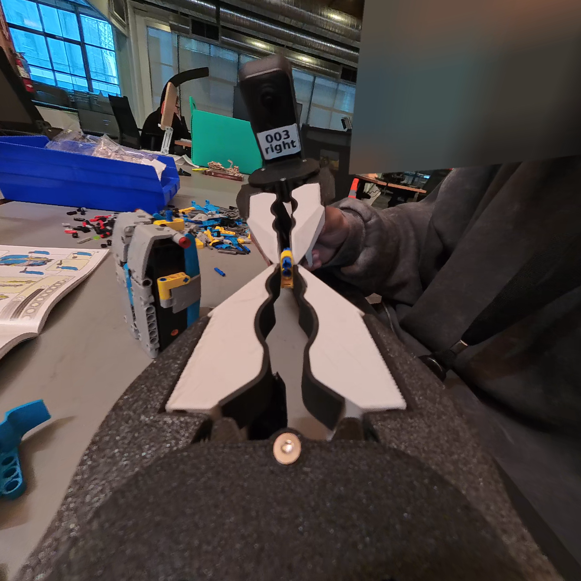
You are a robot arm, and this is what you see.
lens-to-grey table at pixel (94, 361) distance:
20.4 cm.
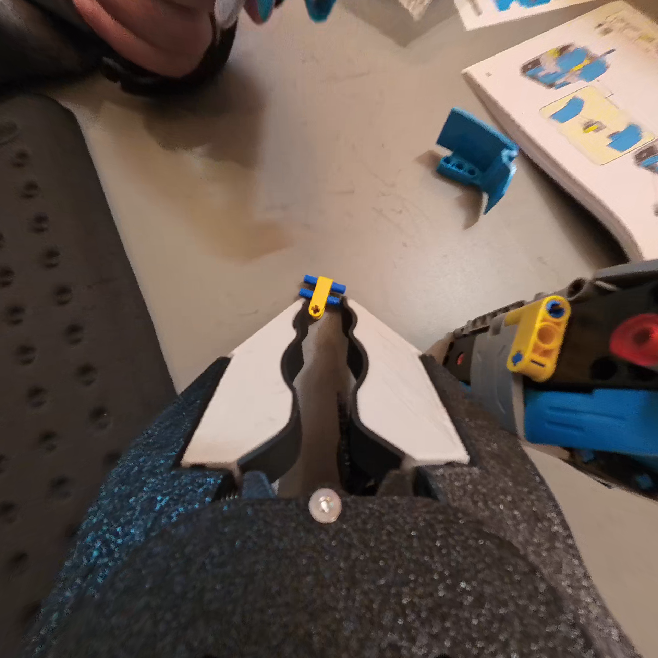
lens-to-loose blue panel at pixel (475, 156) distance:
16.3 cm.
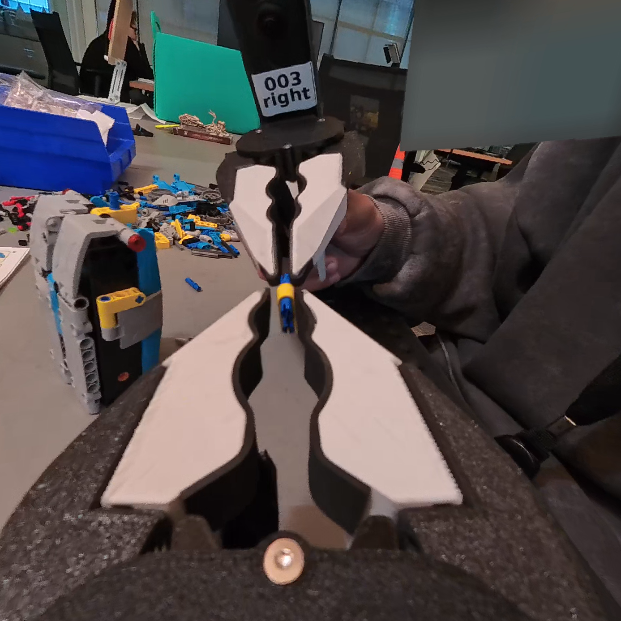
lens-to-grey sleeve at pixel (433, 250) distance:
31.3 cm.
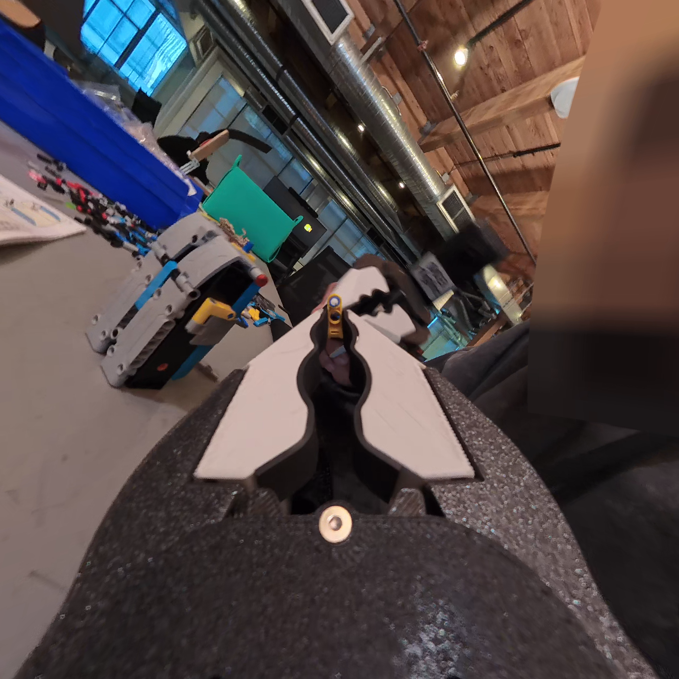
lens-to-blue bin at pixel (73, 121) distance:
40.8 cm.
